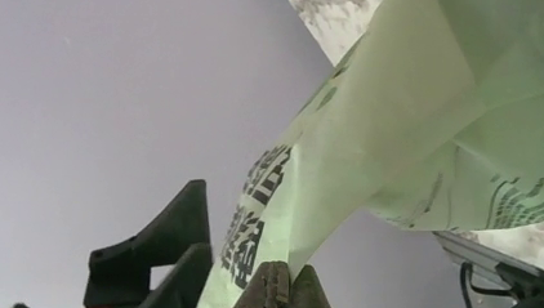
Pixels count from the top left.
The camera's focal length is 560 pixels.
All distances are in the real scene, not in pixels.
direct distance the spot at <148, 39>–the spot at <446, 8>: 63.3 centimeters.
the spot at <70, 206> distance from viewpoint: 76.1 centimeters.
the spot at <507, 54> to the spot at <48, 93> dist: 68.6 centimeters.
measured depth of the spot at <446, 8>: 17.8 centimeters.
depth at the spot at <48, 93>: 75.6 centimeters.
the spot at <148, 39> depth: 76.4 centimeters.
